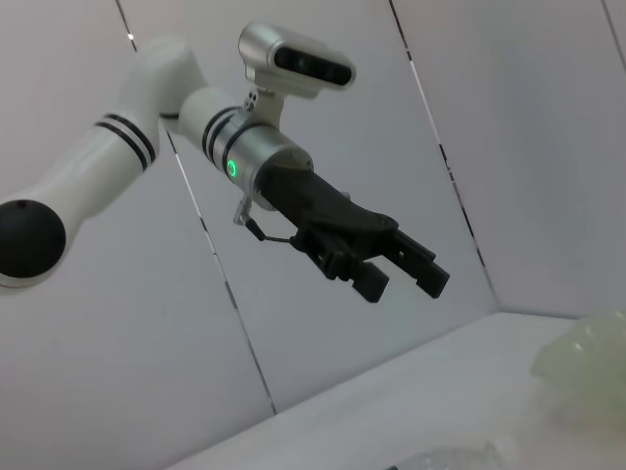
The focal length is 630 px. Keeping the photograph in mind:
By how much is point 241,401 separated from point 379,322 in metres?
0.24

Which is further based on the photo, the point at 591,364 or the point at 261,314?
the point at 261,314

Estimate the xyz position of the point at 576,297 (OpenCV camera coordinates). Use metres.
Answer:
(0.360, 0.086, 0.861)

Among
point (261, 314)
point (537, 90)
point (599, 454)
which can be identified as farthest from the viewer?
point (261, 314)

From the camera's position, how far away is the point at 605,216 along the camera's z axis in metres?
0.76

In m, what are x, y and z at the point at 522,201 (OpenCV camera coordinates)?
(0.299, -0.048, 0.897)

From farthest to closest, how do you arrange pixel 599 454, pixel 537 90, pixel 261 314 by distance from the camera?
pixel 261 314
pixel 537 90
pixel 599 454

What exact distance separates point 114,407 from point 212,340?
159 millimetres

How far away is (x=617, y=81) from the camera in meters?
0.67

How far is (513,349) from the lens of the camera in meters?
0.84

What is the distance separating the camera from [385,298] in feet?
3.30

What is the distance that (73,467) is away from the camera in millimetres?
869

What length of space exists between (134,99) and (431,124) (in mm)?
597

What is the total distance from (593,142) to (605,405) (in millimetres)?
321

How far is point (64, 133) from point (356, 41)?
462 mm

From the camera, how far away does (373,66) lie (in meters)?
1.01

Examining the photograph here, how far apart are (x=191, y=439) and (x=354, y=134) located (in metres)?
0.52

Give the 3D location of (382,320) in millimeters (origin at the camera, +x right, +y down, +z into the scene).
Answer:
(111, 137, 1003)

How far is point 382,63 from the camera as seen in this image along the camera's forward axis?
3.338 ft

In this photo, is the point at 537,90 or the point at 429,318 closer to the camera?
the point at 537,90

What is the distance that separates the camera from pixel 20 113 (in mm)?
871

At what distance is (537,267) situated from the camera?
920 mm
